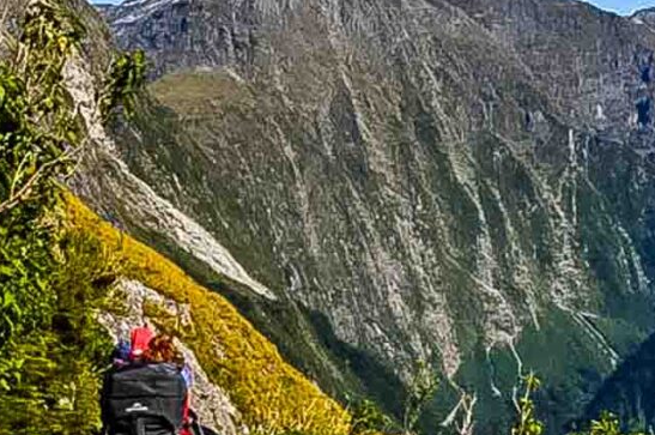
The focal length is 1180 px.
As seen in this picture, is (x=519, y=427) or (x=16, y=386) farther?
(x=16, y=386)

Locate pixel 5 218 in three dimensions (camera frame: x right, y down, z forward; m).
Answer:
(-3.55, 0.02, 12.81)

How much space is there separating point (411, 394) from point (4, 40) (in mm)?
6510

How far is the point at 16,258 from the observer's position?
12083 millimetres

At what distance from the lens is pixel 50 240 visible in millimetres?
15339

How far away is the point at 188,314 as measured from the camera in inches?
1140

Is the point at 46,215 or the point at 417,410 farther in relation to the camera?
the point at 46,215

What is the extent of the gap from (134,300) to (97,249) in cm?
483

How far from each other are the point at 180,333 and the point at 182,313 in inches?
55.7

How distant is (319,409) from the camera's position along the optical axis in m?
23.6

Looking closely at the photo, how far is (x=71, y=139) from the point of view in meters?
13.2

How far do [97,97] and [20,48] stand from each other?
134 centimetres

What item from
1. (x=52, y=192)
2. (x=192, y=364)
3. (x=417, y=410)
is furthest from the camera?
(x=192, y=364)

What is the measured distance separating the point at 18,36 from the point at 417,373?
268 inches

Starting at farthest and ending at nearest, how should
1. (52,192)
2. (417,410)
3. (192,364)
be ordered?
(192,364) > (52,192) > (417,410)

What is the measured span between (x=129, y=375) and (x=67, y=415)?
23.9 ft

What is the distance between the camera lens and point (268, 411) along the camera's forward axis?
2450 centimetres

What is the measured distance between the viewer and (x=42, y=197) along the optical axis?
517 inches

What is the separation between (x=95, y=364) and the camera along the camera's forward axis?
1773cm

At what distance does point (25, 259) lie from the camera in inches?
499

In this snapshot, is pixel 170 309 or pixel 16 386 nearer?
pixel 16 386

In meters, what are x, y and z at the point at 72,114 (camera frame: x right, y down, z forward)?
(-2.90, -1.17, 13.24)

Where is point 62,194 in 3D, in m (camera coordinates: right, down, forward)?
(-3.20, -0.27, 14.10)
